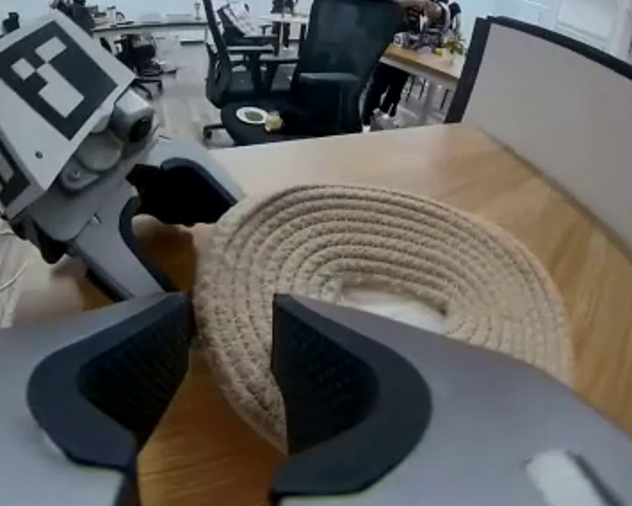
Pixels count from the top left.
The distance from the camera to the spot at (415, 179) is 38 cm.
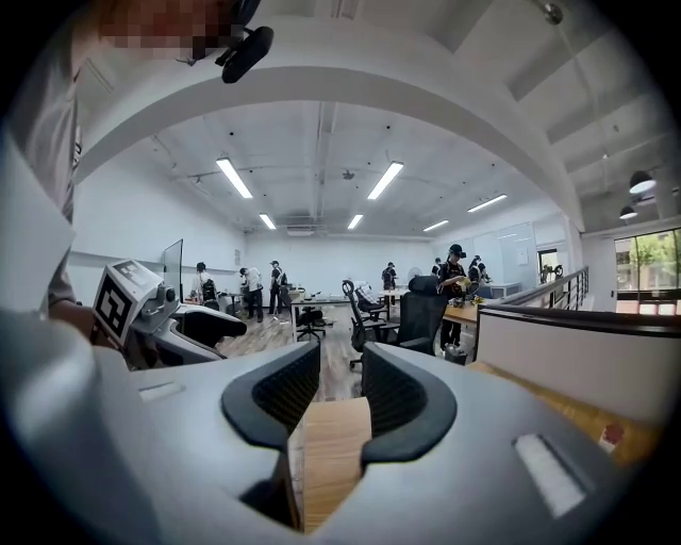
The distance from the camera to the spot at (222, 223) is 425 cm.
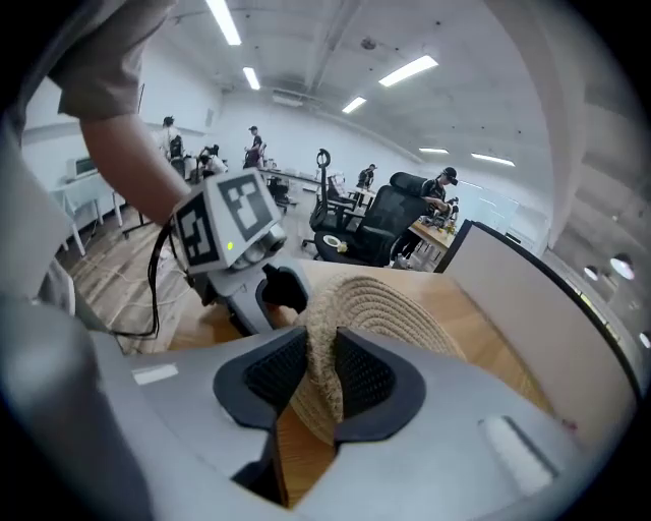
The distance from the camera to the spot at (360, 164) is 507 cm.
